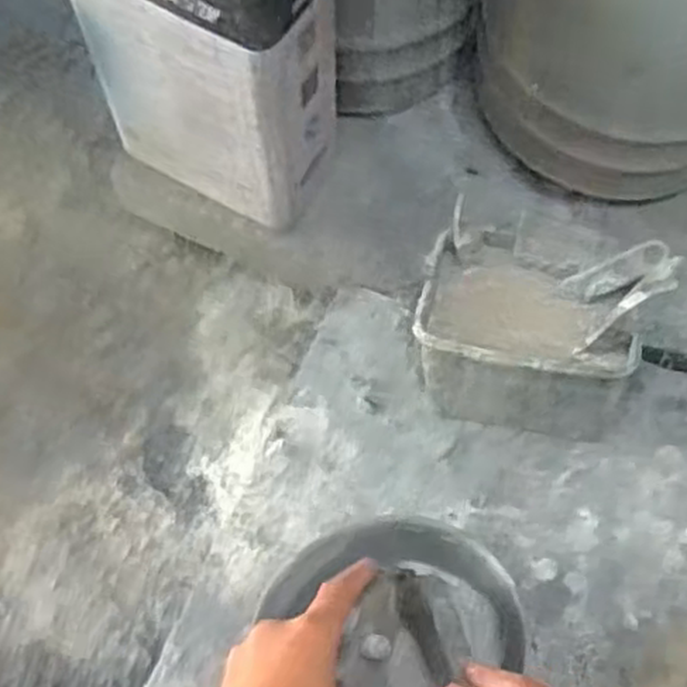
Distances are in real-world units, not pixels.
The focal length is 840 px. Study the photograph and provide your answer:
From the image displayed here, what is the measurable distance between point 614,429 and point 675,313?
0.444ft

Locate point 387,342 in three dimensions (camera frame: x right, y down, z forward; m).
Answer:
(0.041, 0.003, 0.712)

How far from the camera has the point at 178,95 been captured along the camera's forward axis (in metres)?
0.692

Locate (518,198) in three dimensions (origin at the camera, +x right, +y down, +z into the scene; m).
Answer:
(0.165, -0.127, 0.789)

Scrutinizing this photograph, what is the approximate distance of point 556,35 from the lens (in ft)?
2.250

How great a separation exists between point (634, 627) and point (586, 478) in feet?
0.394

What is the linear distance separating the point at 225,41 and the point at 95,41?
13.7 cm

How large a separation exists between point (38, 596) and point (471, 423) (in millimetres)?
368

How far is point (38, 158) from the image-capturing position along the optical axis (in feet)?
2.864

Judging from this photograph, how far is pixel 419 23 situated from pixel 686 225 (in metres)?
0.281

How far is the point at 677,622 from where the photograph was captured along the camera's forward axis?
543 millimetres

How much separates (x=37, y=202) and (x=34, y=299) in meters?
0.093

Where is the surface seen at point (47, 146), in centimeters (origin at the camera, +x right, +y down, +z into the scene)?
(-25.9, -16.8, 87.5)

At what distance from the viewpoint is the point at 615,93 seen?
685mm

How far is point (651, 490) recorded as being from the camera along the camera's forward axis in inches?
23.65

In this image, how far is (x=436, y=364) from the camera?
0.606 metres

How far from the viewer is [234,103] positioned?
0.656m

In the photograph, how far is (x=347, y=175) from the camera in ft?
2.634
